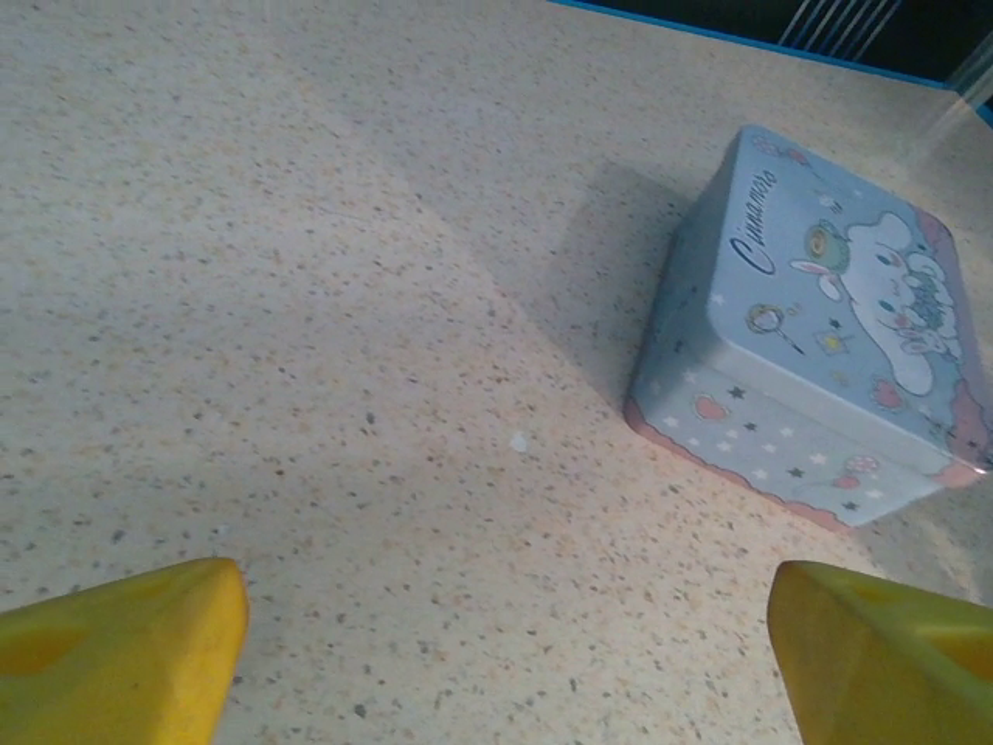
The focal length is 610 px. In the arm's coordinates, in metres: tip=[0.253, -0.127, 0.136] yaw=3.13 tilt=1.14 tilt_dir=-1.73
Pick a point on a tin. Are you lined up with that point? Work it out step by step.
Tin: pixel (823, 342)
Going straight down, the gripper lands at: (382, 707)
Gap right in the image ~ 0.147 m
Gap up in the image ~ 0.126 m
Image right, in the arm's axes = (cos(yaw), sin(yaw)) = (cos(3.13), sin(3.13)) = (-1.000, 0.012)
Image up, in the arm's axes = (-sin(yaw), cos(yaw)) = (-0.012, -1.000)
Move = gap right * image right + gap up * image up = 0.147 * (-1.000, 0.012) + 0.126 * (-0.012, -1.000) = (-0.149, -0.124) m
Target = tip + move = (0.253, -0.127) + (-0.149, -0.124) = (0.104, -0.251) m
Distance to move = sqrt((-0.149)**2 + (-0.124)**2) = 0.194 m
Lined up (within 0.02 m)? 0.194 >= 0.02, so no
